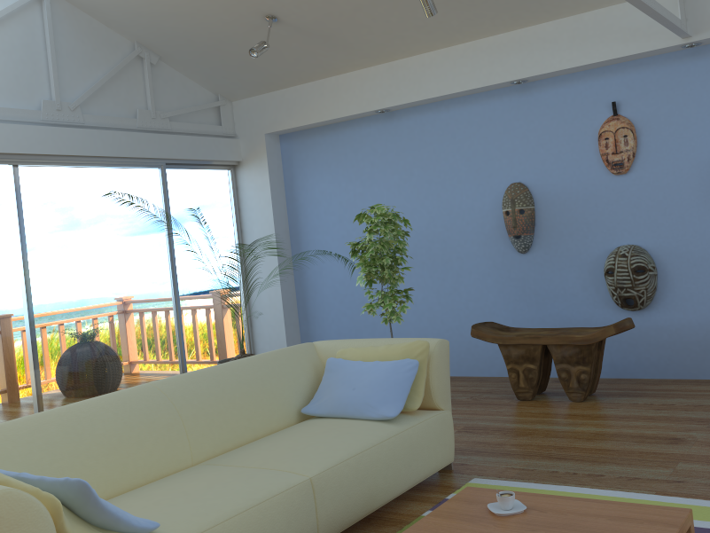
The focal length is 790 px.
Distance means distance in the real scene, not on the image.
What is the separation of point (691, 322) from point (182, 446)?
3609 mm

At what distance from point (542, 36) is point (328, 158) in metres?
2.20

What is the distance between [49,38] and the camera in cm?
567

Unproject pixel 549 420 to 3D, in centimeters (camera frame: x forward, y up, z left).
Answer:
(462, -90, -114)

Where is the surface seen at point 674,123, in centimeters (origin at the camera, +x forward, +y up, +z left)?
(520, 96, -214)

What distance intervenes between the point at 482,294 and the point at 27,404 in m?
3.37

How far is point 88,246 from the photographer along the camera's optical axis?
5.87 m

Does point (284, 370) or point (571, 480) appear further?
point (284, 370)

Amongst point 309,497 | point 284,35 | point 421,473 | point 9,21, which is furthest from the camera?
point 284,35

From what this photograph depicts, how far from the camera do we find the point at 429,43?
5858mm

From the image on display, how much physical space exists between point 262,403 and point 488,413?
1839mm

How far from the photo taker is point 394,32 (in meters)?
5.78

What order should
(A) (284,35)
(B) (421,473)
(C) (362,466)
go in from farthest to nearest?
(A) (284,35) > (B) (421,473) > (C) (362,466)

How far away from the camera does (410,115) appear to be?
6.35m

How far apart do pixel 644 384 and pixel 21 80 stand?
15.7 ft

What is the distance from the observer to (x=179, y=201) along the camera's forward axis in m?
6.70

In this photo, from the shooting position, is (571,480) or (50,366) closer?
(571,480)

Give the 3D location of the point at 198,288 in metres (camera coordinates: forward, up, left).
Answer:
(6.82, -0.19, 1.34)

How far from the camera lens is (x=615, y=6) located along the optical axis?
16.9 ft

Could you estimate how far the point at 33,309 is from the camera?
5483 mm

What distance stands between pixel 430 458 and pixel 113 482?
1376 mm

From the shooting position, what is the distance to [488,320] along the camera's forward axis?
20.1ft

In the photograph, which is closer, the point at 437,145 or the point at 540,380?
the point at 540,380
